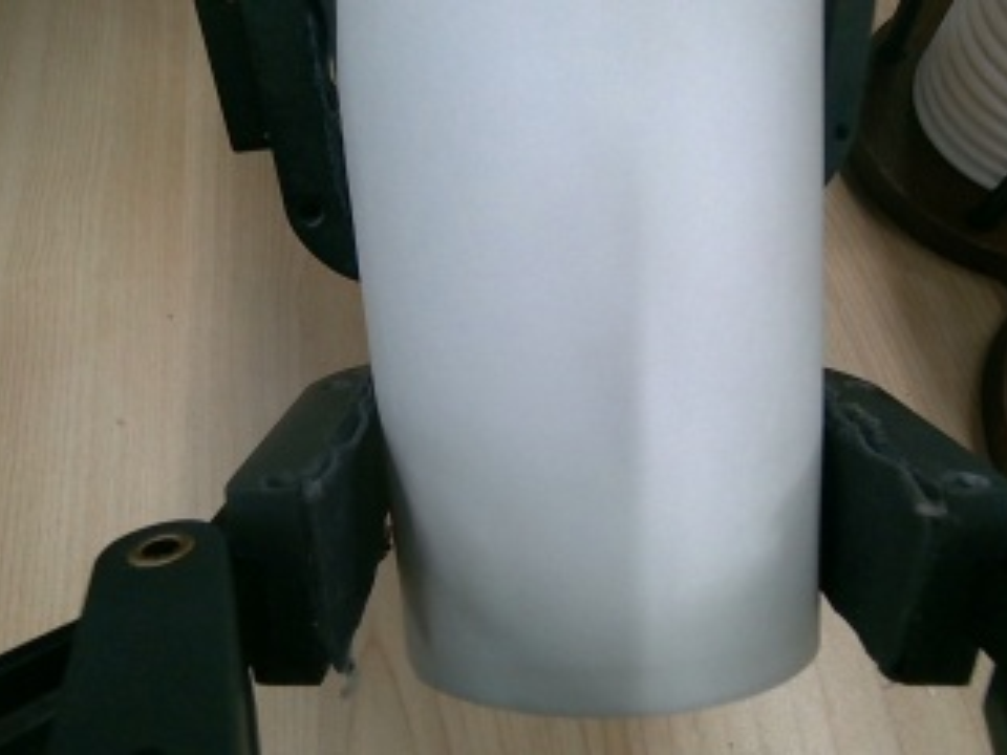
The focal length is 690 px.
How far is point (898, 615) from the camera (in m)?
0.071
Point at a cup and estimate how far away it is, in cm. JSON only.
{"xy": [596, 344], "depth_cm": 6.9}
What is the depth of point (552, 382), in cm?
7.0
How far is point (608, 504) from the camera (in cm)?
7.1
